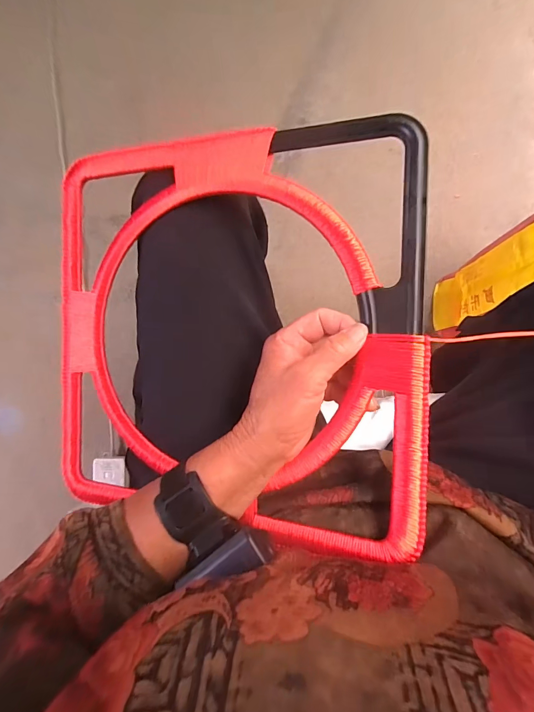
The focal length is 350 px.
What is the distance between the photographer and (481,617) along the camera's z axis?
0.608 ft

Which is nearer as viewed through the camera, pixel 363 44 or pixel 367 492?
pixel 367 492

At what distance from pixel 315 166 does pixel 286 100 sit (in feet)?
0.690

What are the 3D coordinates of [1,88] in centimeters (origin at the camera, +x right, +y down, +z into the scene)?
(-69.9, -70.4, 92.8)

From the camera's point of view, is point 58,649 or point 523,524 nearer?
point 58,649

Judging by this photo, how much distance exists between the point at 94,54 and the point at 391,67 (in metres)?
0.768

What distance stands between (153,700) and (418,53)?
119.6 centimetres

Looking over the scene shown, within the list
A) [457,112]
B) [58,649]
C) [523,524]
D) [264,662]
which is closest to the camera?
[264,662]

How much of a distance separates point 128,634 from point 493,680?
17.6 centimetres

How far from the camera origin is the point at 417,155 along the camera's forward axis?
0.833 ft

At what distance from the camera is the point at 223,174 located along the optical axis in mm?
297

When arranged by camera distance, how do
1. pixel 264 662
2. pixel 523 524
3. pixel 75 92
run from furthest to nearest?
1. pixel 75 92
2. pixel 523 524
3. pixel 264 662

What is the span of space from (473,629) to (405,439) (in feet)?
0.356

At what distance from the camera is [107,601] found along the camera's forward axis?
234mm

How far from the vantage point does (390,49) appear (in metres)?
0.870

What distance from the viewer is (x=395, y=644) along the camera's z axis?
17.3cm

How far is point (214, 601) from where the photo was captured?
0.611ft

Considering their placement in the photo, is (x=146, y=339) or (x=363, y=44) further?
(x=363, y=44)

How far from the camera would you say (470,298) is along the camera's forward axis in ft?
2.205

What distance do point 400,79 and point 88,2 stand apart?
0.817 meters

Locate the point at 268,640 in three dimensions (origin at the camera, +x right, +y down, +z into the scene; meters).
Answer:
(0.001, 0.134, 0.166)

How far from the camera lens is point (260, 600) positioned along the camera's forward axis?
0.186 meters

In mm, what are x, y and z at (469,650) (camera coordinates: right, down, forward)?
(96, 141, 168)
